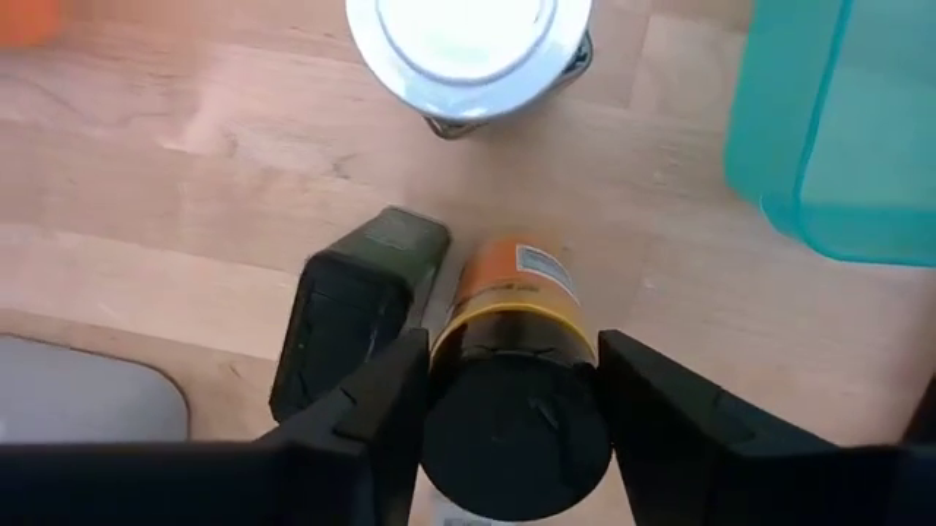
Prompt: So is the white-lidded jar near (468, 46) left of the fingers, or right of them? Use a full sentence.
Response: In the photo, the white-lidded jar near (468, 46) is found to the left of the gripper.

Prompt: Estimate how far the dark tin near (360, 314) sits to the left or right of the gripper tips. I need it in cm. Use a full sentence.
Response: For the fingers to line up with the dark tin near (360, 314), the hand should shift 4.0 centimeters left.

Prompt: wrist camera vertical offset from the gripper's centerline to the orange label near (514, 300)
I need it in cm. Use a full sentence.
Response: The up/down move of the end effector in its own frame that lines it up with the orange label near (514, 300) is 1.0 centimeters up.

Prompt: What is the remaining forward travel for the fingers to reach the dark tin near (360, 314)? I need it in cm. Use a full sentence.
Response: Moving straight along its axis, the tool tip reaches the level of the dark tin near (360, 314) after 1.9 centimeters.

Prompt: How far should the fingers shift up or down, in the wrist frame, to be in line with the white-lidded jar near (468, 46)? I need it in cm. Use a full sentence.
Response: The up/down offset of the white-lidded jar near (468, 46) from the tool axis, in the gripper frame, is 6.3 centimeters up.

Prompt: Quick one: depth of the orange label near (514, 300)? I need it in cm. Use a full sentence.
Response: Seen from the camera, the orange label near (514, 300) lies at a depth of 10.9 centimeters.

